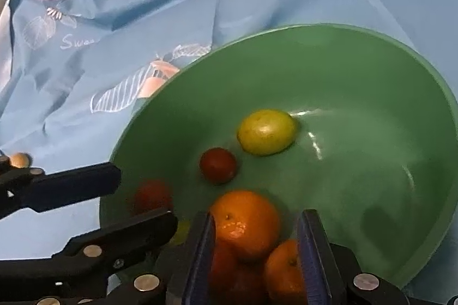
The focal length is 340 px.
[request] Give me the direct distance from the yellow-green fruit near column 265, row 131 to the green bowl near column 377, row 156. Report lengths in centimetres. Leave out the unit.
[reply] 8
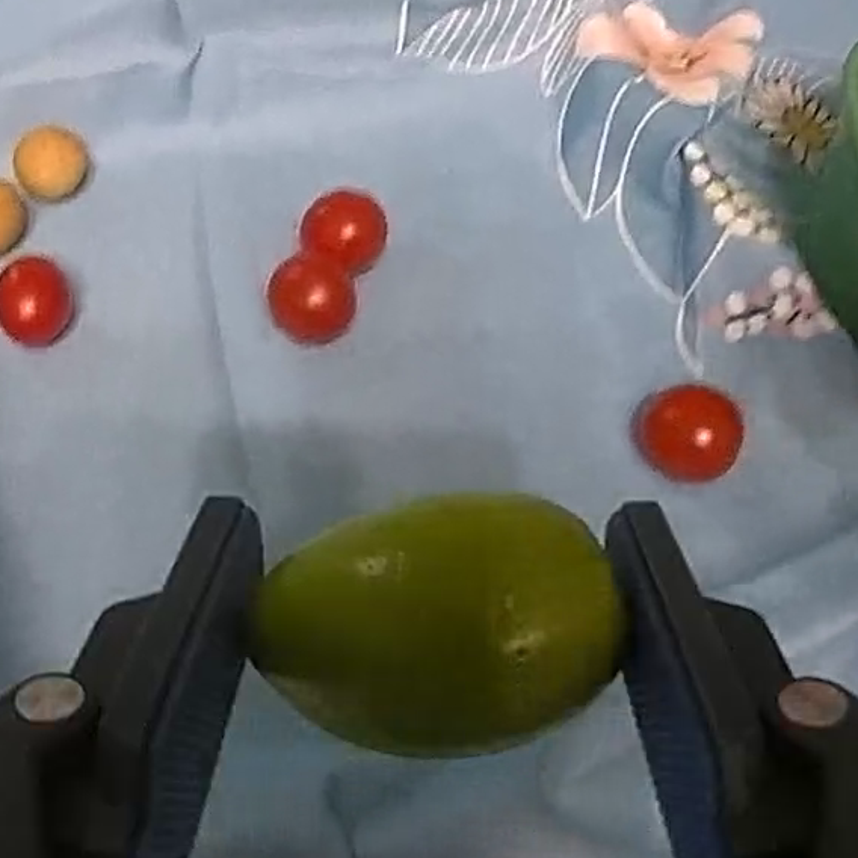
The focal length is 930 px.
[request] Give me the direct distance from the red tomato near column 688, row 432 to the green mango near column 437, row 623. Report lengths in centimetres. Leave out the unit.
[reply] 19
